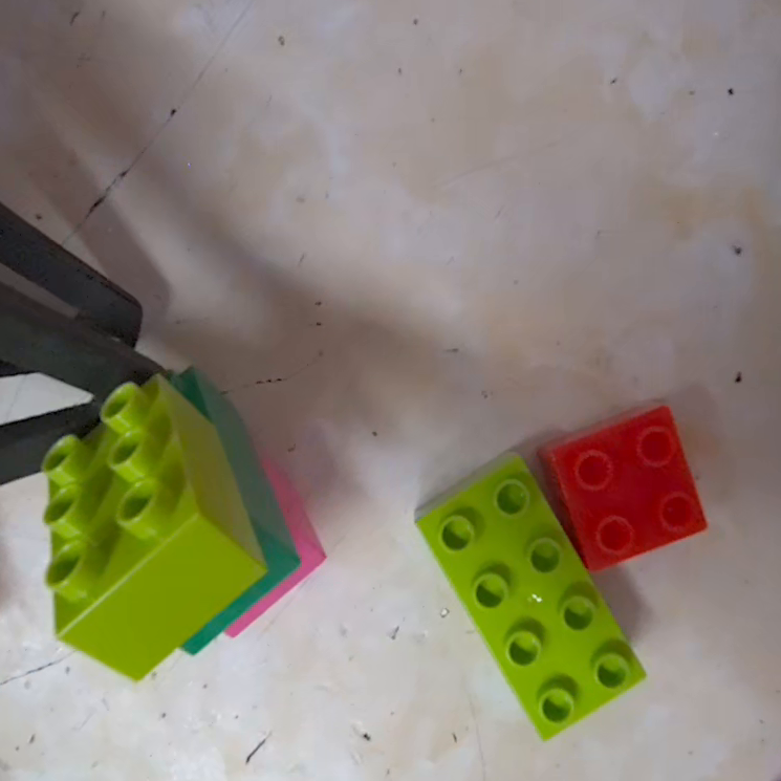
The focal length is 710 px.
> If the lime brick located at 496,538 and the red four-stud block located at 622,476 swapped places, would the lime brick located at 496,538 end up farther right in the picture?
Yes.
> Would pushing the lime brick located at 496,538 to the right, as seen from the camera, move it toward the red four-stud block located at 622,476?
Yes.
